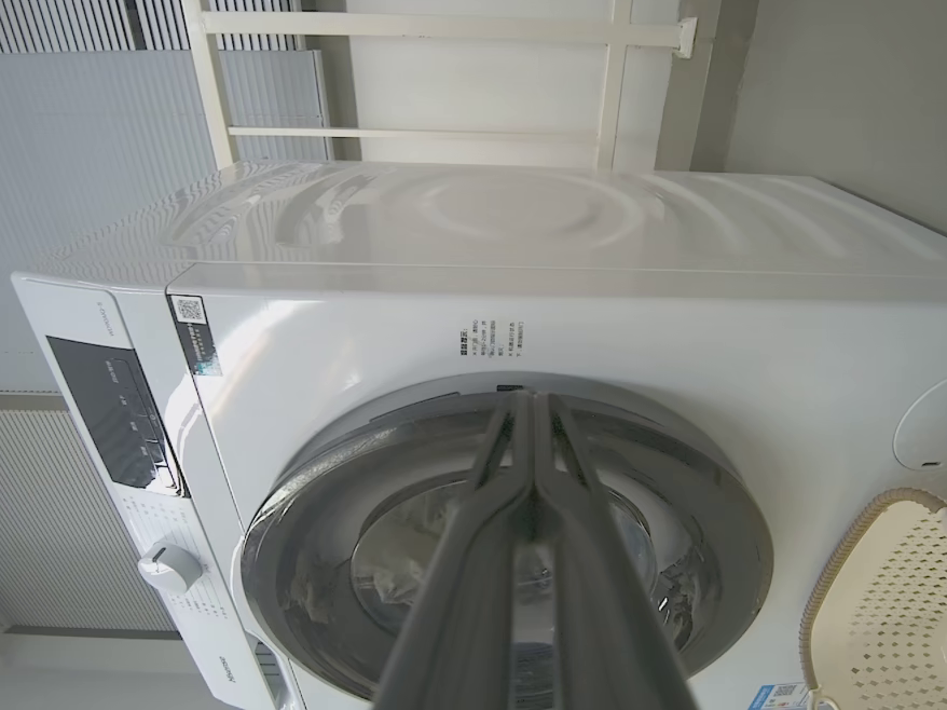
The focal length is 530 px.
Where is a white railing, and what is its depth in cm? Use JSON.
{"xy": [616, 33], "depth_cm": 95.4}
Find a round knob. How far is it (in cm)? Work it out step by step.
Position in the image: (169, 568)
Edges: (149, 548), (189, 587)
Size in pixels = √((189 - 149)² + (587 - 548)²) = 56 px
True size ≈ 4.5 cm
Distance from the camera = focal length · true size / size in pixels = 530 · 4.5 / 56 = 42.6 cm
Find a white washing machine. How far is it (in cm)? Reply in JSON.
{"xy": [299, 323], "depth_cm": 32.5}
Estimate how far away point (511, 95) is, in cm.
102.9
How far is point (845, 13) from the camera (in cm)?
64.3
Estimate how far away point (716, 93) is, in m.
0.927
